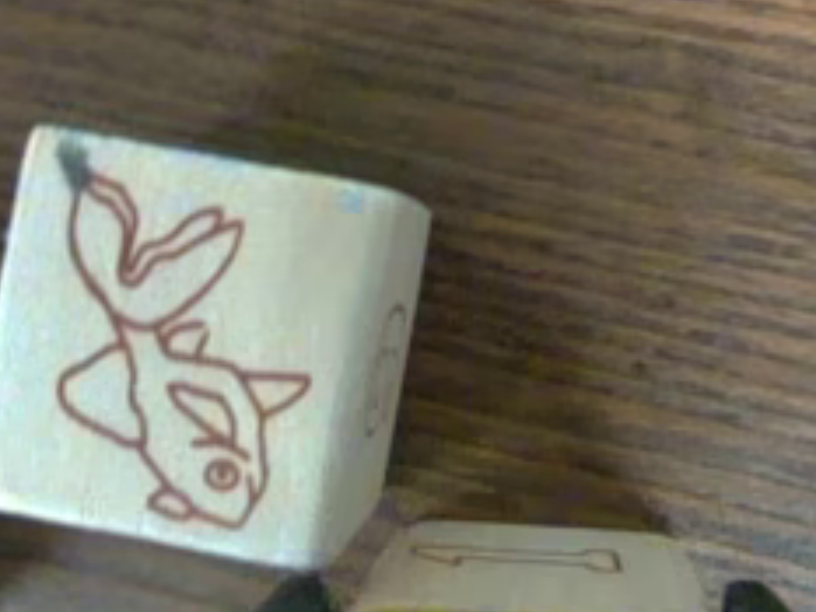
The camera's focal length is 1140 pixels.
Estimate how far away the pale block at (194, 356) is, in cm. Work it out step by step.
True size ≈ 3.0 cm
Edge pixels: (161, 541), (230, 162)
Size in pixels = √((230 - 161)² + (541 - 162)²) = 385 px
Depth = focal length × true size / size in pixels = 1140 × 3.0 / 385 = 8.9 cm
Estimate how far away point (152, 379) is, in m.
0.088
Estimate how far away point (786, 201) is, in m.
0.119
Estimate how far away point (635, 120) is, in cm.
12.0
